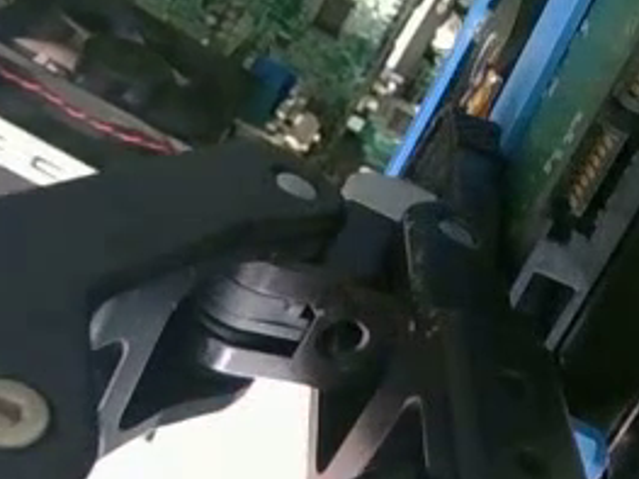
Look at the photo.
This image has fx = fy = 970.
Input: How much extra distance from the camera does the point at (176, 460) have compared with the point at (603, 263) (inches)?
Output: around 21.5 inches
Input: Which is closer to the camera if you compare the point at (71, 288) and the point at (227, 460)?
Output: the point at (71, 288)
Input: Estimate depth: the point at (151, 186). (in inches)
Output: around 4.0 inches
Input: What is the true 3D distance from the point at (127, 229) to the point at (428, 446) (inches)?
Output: around 1.4 inches
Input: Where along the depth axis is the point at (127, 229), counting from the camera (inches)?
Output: around 3.7 inches
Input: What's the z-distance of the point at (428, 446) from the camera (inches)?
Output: around 3.3 inches
